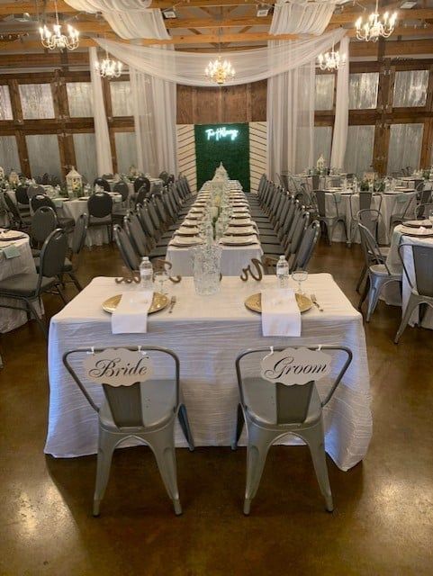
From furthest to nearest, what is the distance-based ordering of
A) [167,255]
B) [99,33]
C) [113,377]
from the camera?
1. [99,33]
2. [167,255]
3. [113,377]

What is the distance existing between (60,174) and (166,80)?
392 centimetres

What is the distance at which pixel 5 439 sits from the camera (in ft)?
8.27

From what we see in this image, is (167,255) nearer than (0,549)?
No

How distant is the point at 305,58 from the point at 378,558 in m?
10.4

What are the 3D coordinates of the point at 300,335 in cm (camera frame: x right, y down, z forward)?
(38, 21, 202)

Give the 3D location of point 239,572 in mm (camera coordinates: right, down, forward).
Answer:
(86, 1085, 1690)

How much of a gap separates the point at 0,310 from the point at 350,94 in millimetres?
10121

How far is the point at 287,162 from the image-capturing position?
10984 millimetres

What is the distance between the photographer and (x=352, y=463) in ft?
7.20

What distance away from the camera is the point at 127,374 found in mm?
1688

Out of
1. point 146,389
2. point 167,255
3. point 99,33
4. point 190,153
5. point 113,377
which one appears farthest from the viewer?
point 190,153

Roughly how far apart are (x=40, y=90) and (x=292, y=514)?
12.3m

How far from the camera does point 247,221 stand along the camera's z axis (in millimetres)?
4750

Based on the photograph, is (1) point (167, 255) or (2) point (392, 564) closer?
(2) point (392, 564)

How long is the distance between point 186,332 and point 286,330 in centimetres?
46

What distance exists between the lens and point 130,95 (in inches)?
444

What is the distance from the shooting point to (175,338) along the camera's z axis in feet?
6.80

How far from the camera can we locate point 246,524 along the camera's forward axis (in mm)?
1911

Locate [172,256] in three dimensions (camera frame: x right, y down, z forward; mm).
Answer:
(-378, -274, 3807)

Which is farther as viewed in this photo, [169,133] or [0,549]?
[169,133]

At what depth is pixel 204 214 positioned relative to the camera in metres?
4.59

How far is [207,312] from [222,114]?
34.3ft
